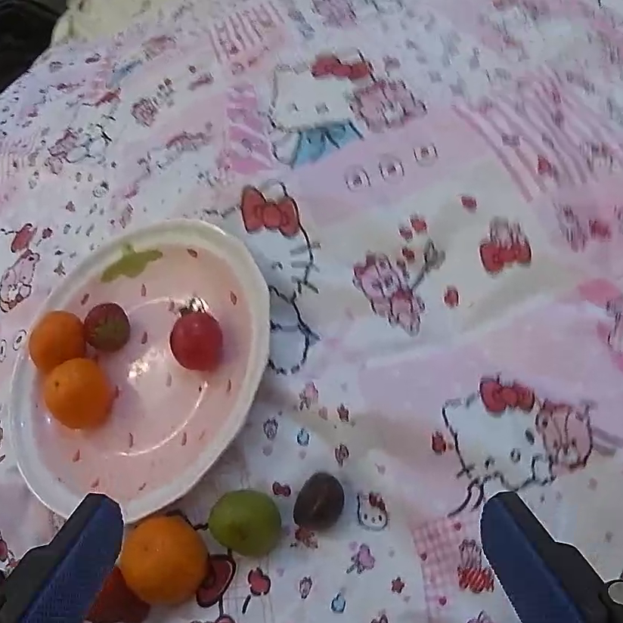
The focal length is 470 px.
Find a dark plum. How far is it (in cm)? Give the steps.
Position in the image: (318, 499)
Endpoints: (307, 528), (334, 476)
Size in the image = √((334 - 307)² + (528 - 476)²) = 59 px
Actual size ≈ 2.6 cm
Depth = focal length × actual size / size in the image = 470 × 2.6 / 59 = 20.7 cm
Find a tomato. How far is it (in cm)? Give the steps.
Position in the image: (196, 339)
Endpoints: (196, 310), (196, 371)
Size in the image = 371 - 310 = 61 px
Actual size ≈ 3.4 cm
Depth = focal length × actual size / size in the image = 470 × 3.4 / 61 = 26.2 cm
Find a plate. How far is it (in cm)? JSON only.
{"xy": [245, 289], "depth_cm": 25.9}
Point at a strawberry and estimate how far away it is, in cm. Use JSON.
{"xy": [106, 327], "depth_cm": 27.9}
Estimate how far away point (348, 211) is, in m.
0.254
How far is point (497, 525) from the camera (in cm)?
9.8
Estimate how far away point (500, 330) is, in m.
0.203
